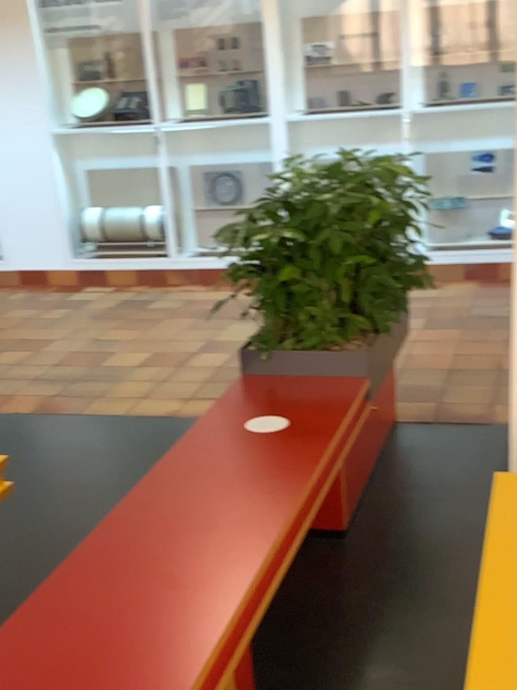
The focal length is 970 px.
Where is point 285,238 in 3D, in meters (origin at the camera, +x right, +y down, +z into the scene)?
(0.10, -0.39, 3.61)

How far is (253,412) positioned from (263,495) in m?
0.64

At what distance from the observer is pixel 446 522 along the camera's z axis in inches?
129

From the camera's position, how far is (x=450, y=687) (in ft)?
7.96

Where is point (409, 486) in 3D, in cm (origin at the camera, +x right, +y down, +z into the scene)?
(57, 53, 360)

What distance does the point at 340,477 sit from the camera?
3.13 m

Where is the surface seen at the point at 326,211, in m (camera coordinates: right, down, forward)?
(0.25, -0.48, 3.54)

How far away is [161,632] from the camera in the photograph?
6.66ft

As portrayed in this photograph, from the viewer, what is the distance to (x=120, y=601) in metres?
2.16

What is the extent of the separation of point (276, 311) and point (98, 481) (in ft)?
3.29

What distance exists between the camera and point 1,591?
315 centimetres

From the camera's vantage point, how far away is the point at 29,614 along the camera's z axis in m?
2.14

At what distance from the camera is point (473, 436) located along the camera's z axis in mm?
3989

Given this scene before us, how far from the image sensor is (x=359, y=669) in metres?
2.55
